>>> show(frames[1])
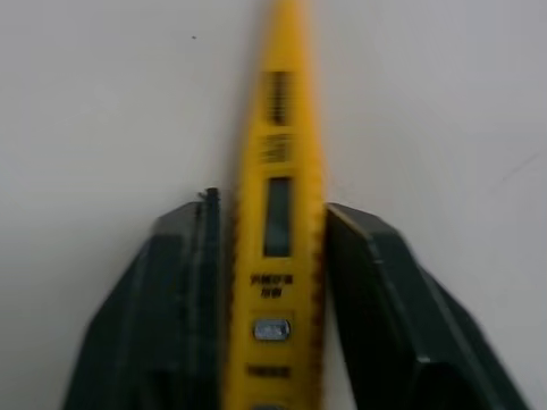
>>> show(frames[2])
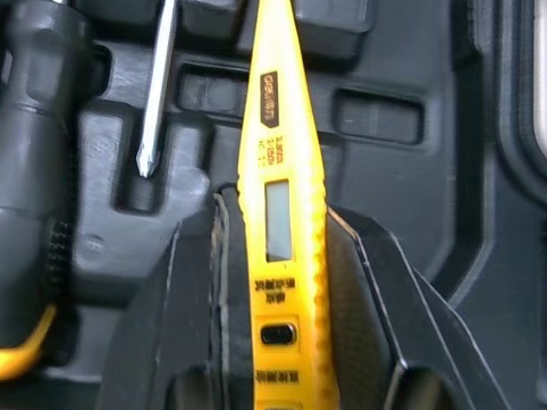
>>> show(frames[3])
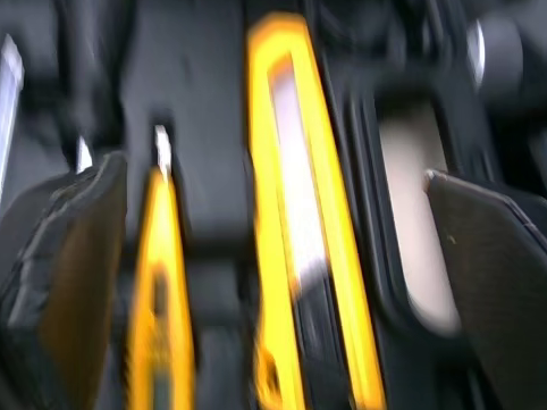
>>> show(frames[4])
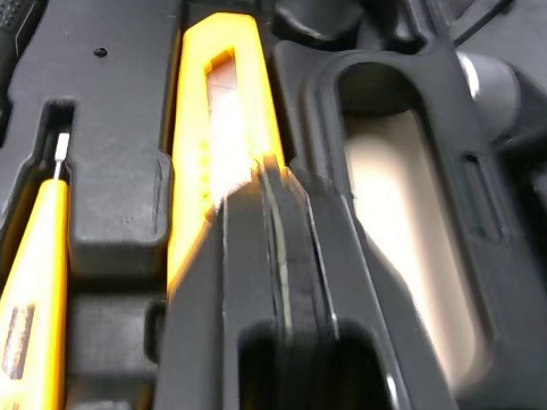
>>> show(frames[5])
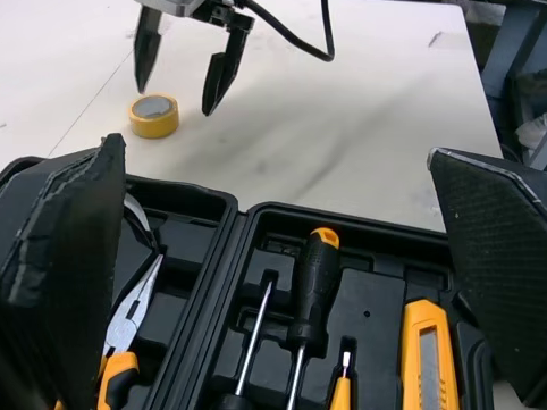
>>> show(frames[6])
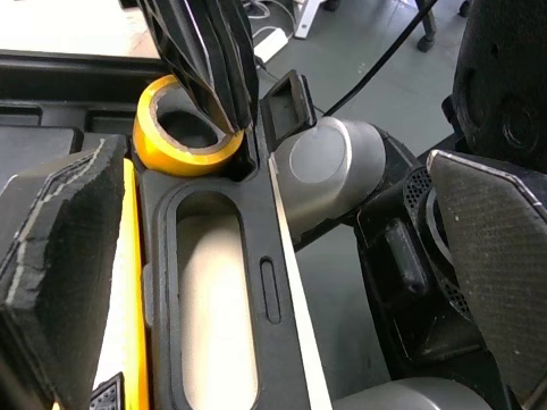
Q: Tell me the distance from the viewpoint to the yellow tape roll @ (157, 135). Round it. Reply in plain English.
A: From where the picture was taken, the yellow tape roll @ (157, 135) is about 17 cm away.
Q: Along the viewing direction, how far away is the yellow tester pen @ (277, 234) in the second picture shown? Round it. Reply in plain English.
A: In camera coordinates, the yellow tester pen @ (277, 234) in the second picture shown has a depth of 9 cm.
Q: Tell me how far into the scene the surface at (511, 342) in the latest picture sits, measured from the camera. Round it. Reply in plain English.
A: The surface at (511, 342) in the latest picture appears at a camera distance of 8 cm.
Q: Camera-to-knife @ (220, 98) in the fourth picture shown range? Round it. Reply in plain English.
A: The knife @ (220, 98) in the fourth picture shown is at a depth of 11 cm.
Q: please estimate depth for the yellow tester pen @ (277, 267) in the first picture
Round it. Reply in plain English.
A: The camera is separated from the yellow tester pen @ (277, 267) in the first picture by 9 cm.
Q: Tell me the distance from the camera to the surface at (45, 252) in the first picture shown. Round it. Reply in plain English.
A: Seen from the camera, the surface at (45, 252) in the first picture shown lies at a depth of 9 cm.
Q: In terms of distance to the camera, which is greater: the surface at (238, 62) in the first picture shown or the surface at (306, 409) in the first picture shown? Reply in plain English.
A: Of the surface at (238, 62) in the first picture shown and the surface at (306, 409) in the first picture shown, the camera is farther from the surface at (238, 62) in the first picture shown.
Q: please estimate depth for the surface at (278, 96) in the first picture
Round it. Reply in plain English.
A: The camera depth at the surface at (278, 96) in the first picture is 10 cm.
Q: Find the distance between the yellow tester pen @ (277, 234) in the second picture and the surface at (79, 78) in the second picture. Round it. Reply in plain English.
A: Taking depth into account, the yellow tester pen @ (277, 234) in the second picture and the surface at (79, 78) in the second picture are 6 cm apart.
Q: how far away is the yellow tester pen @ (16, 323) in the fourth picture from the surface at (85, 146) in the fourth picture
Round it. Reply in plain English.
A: distance from the surface at (85, 146) in the fourth picture to the yellow tester pen @ (16, 323) in the fourth picture is roughly 4 cm
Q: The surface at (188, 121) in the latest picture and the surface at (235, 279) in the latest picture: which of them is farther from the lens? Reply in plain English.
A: Depth comparison of the surface at (188, 121) in the latest picture and the surface at (235, 279) in the latest picture: the farther is the surface at (188, 121) in the latest picture.
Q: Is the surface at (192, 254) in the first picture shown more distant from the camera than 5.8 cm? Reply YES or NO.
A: YES.
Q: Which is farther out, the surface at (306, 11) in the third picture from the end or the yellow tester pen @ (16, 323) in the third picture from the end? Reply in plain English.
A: Given the surface at (306, 11) in the third picture from the end and the yellow tester pen @ (16, 323) in the third picture from the end, the farther one from the lens is the surface at (306, 11) in the third picture from the end.
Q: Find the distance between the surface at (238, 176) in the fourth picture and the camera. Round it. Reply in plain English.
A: The surface at (238, 176) in the fourth picture lies at roughly 9 cm from the camera.
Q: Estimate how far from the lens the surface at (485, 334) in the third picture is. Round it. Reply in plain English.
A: The surface at (485, 334) in the third picture lies at roughly 8 cm from the camera.
